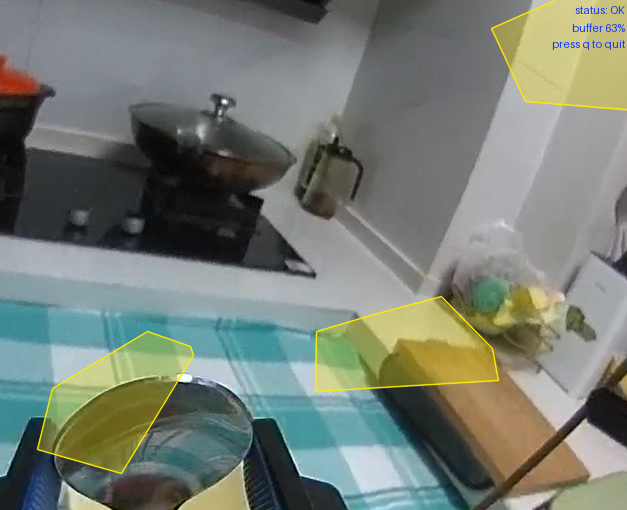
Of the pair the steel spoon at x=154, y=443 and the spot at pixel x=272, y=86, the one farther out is the spot at pixel x=272, y=86.
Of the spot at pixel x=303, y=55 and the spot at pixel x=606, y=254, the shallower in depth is the spot at pixel x=606, y=254.
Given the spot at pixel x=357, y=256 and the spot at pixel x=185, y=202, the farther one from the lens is the spot at pixel x=357, y=256.
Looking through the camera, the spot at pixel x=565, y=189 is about 108cm away.
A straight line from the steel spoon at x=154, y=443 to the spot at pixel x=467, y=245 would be 109cm long.
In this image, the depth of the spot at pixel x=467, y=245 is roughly 113cm.
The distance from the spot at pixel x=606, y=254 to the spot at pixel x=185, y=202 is 86cm.
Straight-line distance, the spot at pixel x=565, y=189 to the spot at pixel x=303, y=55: 68cm.
